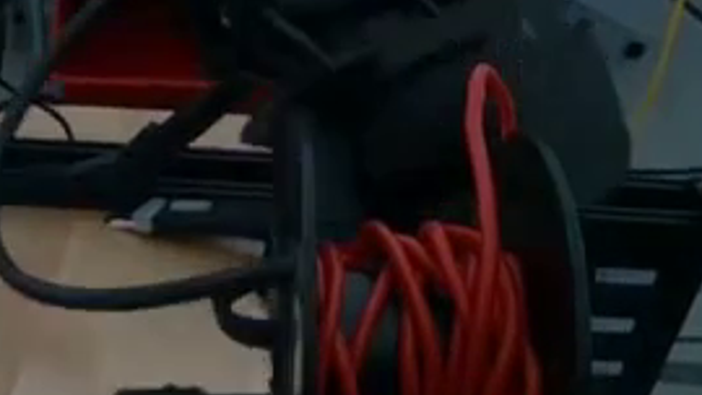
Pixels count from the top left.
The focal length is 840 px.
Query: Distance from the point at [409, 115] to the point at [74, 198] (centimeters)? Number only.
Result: 38.4
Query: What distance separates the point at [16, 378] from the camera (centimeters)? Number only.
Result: 44.4
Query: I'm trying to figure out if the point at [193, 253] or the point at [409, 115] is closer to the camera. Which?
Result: point at [409, 115]
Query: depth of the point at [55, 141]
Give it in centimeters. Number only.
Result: 65.1
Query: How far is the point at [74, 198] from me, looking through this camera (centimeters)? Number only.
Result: 60.1
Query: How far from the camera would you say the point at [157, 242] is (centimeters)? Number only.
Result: 58.0
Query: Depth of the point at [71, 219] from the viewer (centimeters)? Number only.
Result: 59.4
